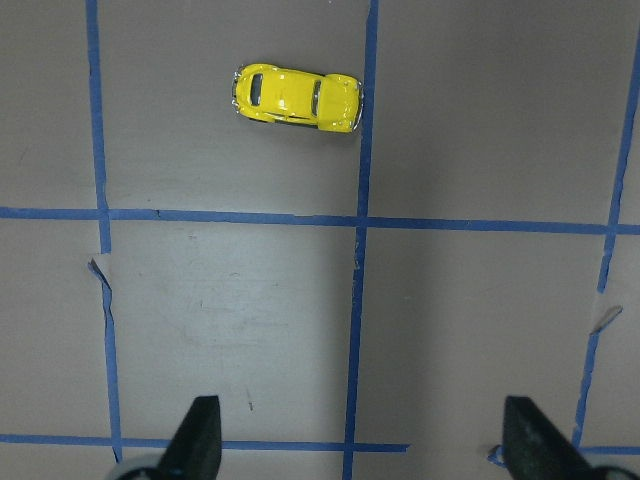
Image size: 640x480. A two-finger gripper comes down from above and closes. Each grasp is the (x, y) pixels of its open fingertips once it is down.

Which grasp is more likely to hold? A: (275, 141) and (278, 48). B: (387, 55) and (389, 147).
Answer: A

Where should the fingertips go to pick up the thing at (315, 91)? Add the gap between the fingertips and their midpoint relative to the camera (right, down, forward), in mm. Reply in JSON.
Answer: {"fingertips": [[293, 137], [302, 62]], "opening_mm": 65, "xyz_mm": [-22, -125, 409]}

